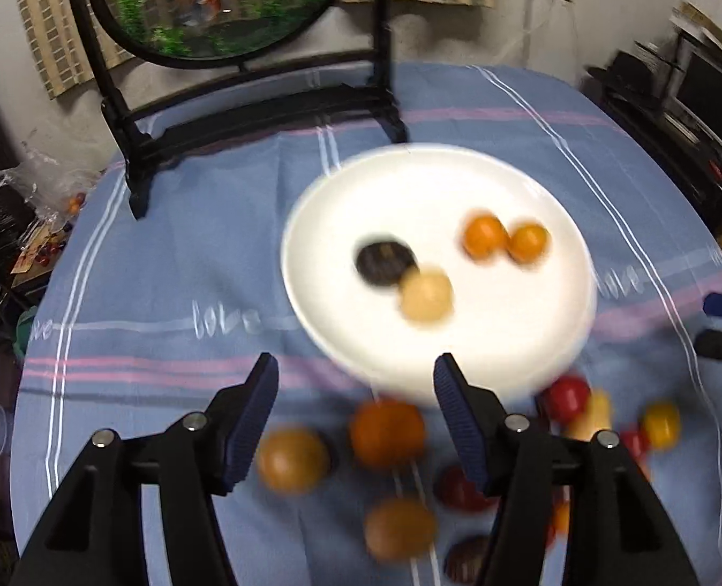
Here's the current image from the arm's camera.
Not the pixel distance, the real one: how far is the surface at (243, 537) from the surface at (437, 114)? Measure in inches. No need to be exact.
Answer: ~20 inches
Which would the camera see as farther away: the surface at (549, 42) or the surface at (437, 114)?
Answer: The surface at (549, 42)
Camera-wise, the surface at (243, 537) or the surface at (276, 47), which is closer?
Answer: The surface at (243, 537)
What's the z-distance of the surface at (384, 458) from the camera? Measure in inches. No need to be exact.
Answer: ~7 inches
